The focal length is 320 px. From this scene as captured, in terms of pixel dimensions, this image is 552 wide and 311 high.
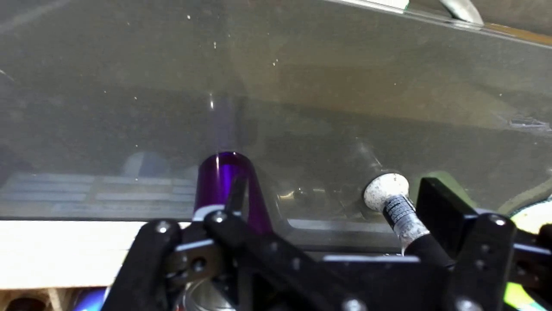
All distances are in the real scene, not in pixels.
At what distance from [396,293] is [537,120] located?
46.3 centimetres

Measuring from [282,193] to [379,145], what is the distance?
0.448ft

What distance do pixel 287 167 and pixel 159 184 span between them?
15.4 centimetres

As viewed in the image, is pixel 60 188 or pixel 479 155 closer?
pixel 60 188

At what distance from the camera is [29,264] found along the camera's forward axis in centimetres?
32.0

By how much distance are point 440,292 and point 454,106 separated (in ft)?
1.17

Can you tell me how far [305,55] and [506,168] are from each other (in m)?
0.35

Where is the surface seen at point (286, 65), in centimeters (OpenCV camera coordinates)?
(1.0, -9.0, 31.8)

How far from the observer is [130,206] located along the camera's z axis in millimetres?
383

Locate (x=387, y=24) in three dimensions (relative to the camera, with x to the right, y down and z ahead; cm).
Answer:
(10.9, -13.0, 31.2)

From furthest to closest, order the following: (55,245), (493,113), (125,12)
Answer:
(493,113), (55,245), (125,12)

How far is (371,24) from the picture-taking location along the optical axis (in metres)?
0.31

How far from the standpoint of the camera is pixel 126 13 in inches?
10.57

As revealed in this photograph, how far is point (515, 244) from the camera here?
0.10 meters

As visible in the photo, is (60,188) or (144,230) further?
(60,188)

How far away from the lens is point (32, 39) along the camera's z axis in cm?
26.8

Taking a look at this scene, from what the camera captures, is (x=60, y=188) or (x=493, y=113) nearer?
(x=60, y=188)

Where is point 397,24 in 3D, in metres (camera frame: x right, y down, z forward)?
(0.120, -0.130, 0.314)

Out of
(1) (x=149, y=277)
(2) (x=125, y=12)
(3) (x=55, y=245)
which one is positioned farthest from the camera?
(3) (x=55, y=245)

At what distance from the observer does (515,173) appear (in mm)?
465

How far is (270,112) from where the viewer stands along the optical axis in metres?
0.34

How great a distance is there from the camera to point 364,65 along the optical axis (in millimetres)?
332

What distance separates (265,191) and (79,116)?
0.22m
